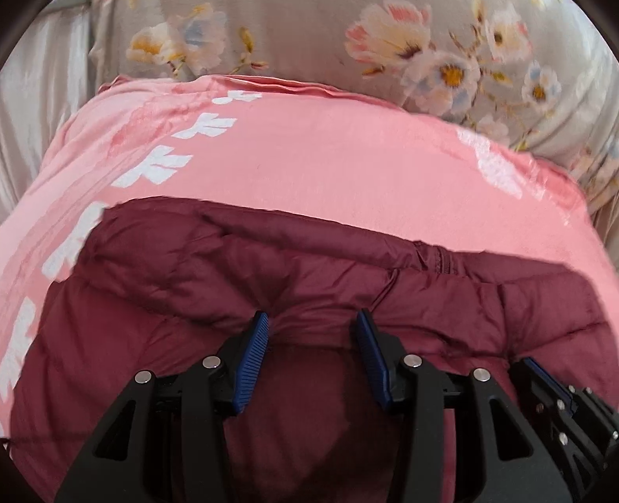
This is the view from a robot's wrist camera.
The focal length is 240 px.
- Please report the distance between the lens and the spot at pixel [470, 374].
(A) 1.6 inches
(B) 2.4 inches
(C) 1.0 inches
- (B)
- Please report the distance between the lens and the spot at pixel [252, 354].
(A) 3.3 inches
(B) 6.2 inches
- (A)
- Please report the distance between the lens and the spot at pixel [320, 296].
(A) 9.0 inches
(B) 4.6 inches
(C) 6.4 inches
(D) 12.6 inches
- (B)
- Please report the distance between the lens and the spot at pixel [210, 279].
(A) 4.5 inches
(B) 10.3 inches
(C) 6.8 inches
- (A)
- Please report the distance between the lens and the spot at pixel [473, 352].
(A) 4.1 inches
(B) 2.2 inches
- (A)
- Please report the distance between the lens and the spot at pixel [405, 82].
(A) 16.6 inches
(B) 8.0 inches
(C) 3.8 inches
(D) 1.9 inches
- (A)
